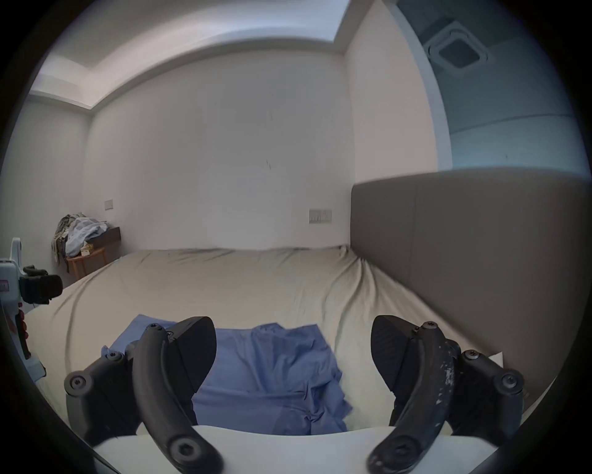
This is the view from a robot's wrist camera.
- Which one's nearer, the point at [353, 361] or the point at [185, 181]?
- It's the point at [353, 361].
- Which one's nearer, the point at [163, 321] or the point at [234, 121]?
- It's the point at [163, 321].
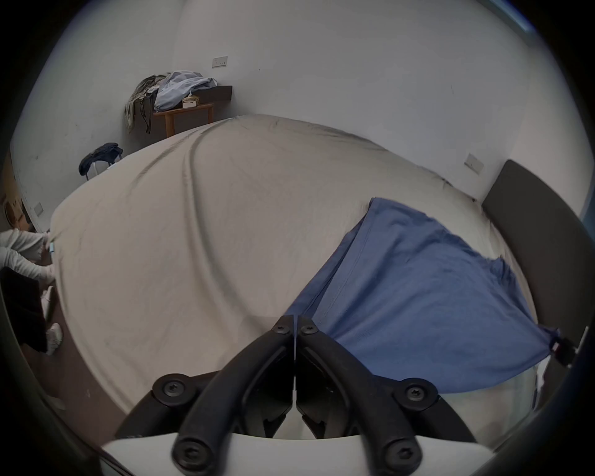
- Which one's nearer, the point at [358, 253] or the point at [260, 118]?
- It's the point at [358, 253].
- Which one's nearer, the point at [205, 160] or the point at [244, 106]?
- It's the point at [205, 160].
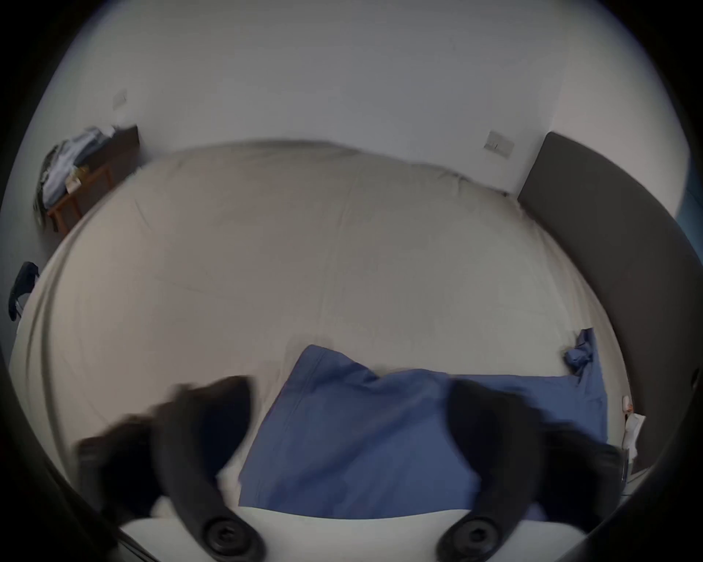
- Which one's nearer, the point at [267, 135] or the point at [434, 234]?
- It's the point at [434, 234].
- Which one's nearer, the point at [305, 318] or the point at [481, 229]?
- It's the point at [305, 318].
